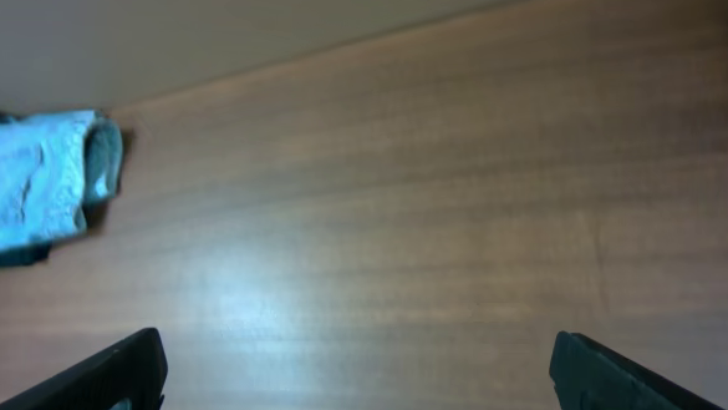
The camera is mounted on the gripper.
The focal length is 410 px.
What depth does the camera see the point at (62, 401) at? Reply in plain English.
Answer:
The distance between the camera and the point at (62, 401) comes out to 64 millimeters.
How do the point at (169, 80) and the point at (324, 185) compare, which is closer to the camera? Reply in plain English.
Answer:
In this photo, of the point at (169, 80) and the point at (324, 185), the one closer to the camera is the point at (324, 185).
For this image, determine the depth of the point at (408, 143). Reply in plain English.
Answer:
The depth of the point at (408, 143) is 475 millimeters.
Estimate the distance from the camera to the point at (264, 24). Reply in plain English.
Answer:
From the lens, the point at (264, 24) is about 517 millimeters away.
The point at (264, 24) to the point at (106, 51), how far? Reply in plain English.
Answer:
The direct distance between the point at (264, 24) and the point at (106, 51) works out to 236 millimeters.
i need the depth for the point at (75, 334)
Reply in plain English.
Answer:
The range from the camera to the point at (75, 334) is 538 millimeters.
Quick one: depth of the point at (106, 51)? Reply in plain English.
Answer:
The z-distance from the camera to the point at (106, 51) is 559 millimeters.
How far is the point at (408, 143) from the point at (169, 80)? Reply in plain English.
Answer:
From the point at (408, 143) to the point at (169, 80) it is 404 millimeters.
